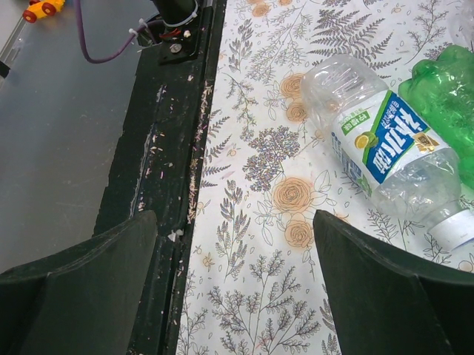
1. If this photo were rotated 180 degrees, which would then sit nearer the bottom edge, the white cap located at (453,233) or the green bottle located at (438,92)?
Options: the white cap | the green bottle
the green bottle
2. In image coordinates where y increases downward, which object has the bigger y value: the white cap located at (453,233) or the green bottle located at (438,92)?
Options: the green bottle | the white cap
the white cap
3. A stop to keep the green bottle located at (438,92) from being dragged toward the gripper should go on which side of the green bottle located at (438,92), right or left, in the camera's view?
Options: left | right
left
